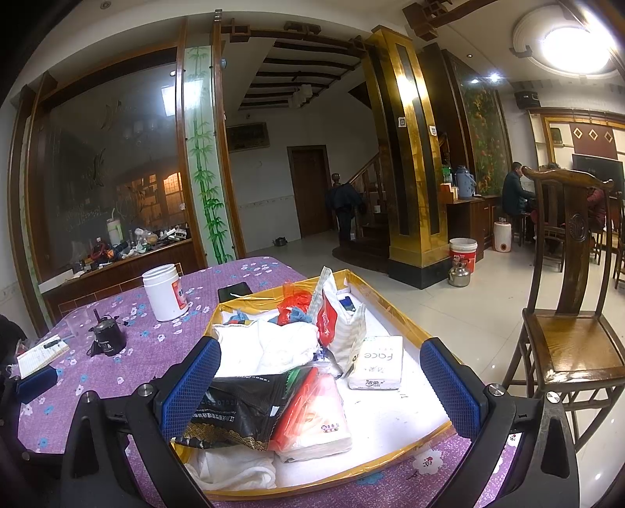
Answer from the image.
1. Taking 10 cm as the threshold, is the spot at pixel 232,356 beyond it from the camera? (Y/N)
Y
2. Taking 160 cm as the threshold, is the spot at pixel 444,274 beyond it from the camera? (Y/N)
Y
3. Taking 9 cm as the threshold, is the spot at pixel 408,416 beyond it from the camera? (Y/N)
Y
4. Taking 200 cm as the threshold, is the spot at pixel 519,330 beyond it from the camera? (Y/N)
N
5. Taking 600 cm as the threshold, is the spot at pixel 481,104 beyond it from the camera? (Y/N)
N
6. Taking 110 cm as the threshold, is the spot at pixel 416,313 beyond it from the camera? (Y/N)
Y
